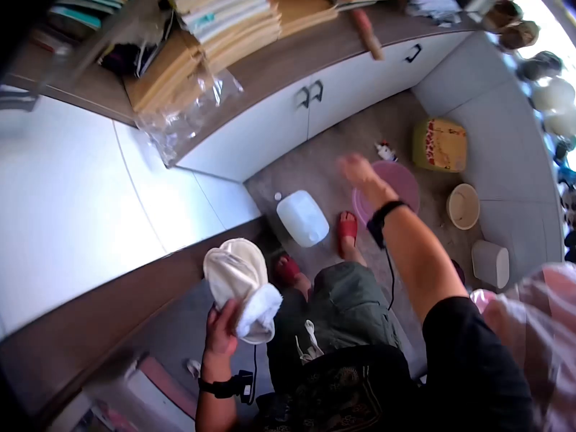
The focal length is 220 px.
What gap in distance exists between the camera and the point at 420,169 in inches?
40.82

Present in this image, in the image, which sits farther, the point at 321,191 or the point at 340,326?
the point at 321,191

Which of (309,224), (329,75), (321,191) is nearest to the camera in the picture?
(329,75)

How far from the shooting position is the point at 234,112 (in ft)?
1.436

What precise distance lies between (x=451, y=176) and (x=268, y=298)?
1.192 metres

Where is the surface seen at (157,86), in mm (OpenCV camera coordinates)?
(-282, -275, 347)

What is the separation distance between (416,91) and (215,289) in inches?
51.03

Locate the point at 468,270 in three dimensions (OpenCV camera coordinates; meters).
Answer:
(1.213, 0.355, 1.081)

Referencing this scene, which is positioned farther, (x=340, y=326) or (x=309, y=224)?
(x=309, y=224)

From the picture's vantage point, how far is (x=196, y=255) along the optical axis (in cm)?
39.0

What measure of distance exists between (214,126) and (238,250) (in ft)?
0.883

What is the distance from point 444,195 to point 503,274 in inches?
25.40

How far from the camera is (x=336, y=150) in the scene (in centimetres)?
113.2

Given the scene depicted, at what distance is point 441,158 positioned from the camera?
35.07 inches

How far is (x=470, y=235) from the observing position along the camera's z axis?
1060 millimetres

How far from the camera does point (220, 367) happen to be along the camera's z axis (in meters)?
0.322

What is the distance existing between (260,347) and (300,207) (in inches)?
20.70

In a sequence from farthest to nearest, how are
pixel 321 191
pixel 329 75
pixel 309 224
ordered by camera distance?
pixel 321 191, pixel 309 224, pixel 329 75

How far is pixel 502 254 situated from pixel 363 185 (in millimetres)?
1172

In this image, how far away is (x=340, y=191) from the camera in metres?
1.126

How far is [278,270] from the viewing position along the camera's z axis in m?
1.129

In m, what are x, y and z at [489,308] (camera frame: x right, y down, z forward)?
(0.337, 0.152, 0.227)
